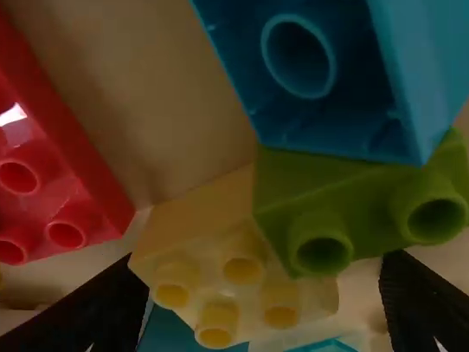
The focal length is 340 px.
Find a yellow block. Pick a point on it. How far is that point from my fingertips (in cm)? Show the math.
Where the fingertips would meet: at (264, 270), depth ≈ 9.5 cm
Yellow block: at (200, 226), depth ≈ 6.6 cm
Forward = object depth - fingertip depth = 6.6 - 9.5 = -2.9 cm
Right of the fingertips ≈ -1.3 cm
Down from the fingertips ≈ -1.9 cm
Distance = √(forward² + right² + down²) = √((-2.9)² + (-1.3)² + (-1.9)²) = 3.7 cm
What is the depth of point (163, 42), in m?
0.068
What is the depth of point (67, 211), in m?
0.072
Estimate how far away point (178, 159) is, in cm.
8.1
